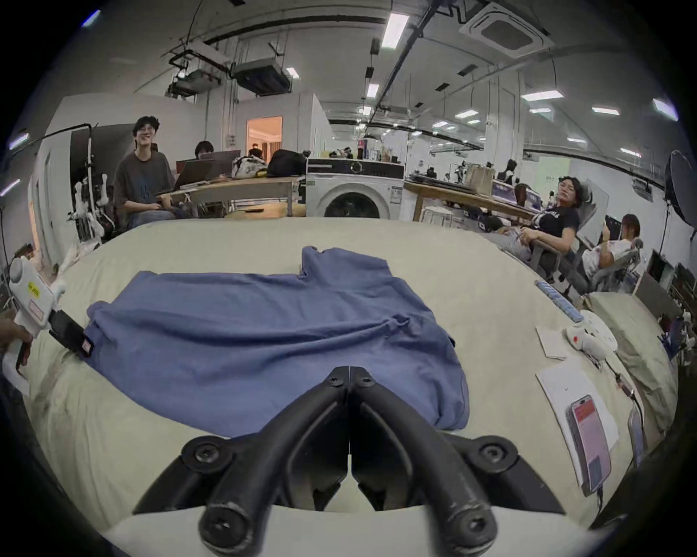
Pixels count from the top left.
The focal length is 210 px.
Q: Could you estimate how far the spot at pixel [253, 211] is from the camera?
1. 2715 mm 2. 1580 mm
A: 2
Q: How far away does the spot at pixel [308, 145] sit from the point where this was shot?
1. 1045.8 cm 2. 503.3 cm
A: 2
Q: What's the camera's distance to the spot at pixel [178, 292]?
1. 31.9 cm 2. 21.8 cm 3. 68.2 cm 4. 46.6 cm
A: 1
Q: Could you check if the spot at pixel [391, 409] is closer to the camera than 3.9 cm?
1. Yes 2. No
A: 2
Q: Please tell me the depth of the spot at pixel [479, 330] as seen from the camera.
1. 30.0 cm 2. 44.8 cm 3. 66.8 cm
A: 1
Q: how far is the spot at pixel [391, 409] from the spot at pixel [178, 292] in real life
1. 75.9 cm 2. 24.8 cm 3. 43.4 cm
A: 3
